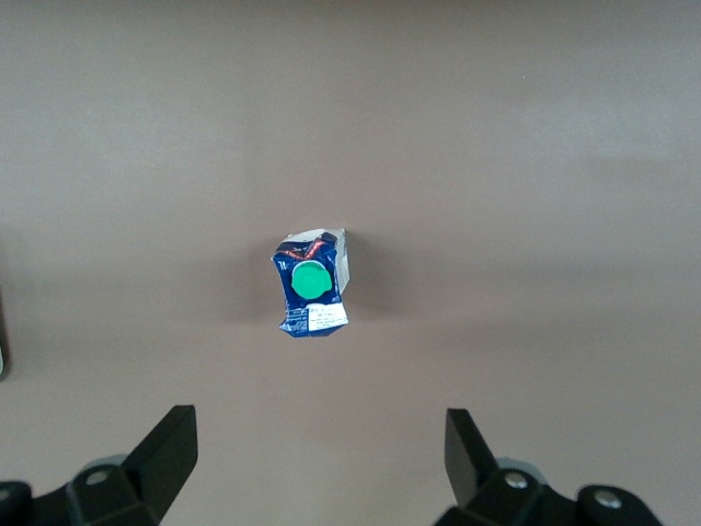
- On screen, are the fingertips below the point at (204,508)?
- Nope.
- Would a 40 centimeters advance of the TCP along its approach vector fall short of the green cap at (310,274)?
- Nope.
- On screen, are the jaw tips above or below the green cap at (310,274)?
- The jaw tips appear below the green cap at (310,274) in the camera image.
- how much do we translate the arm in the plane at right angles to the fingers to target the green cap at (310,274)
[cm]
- Needs 2.5 centimeters to the left and 2.7 centimeters up to point at the green cap at (310,274).
